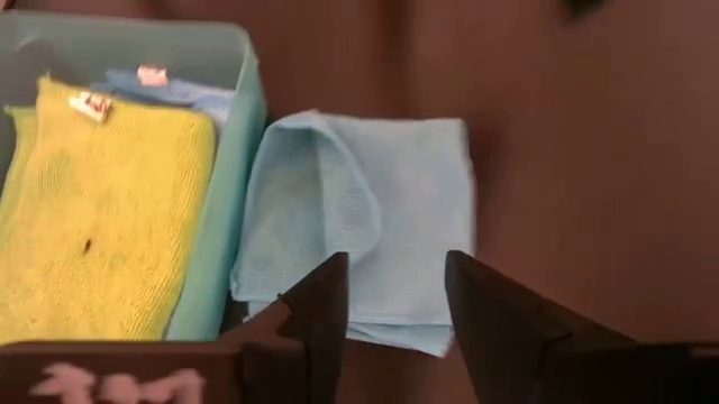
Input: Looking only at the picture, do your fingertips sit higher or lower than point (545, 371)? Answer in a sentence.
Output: In the picture, the fingertips appear higher than point (545, 371).
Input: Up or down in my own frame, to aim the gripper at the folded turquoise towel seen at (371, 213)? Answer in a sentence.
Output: In the gripper's own frame, pointing straight at the folded turquoise towel seen at (371, 213) requires the gripper to move down.
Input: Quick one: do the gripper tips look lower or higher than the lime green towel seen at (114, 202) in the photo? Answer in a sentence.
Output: In the photo, the gripper tips appear lower than the lime green towel seen at (114, 202).
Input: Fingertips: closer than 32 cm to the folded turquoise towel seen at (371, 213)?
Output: yes
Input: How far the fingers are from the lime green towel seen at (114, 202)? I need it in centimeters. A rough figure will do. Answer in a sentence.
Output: The separation between the fingertips and the lime green towel seen at (114, 202) measures 21 cm.
